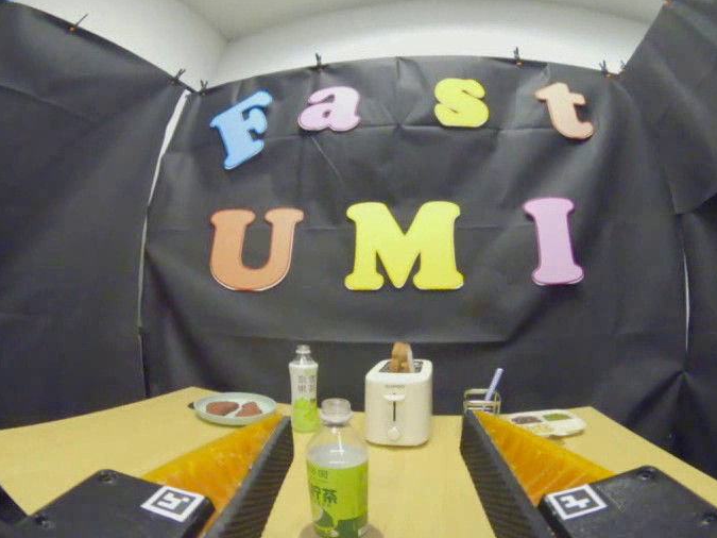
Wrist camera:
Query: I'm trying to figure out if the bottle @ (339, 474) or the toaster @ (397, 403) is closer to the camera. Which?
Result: the bottle
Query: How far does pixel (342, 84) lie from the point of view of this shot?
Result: around 1102mm
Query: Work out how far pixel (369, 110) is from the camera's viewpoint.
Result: around 1042mm
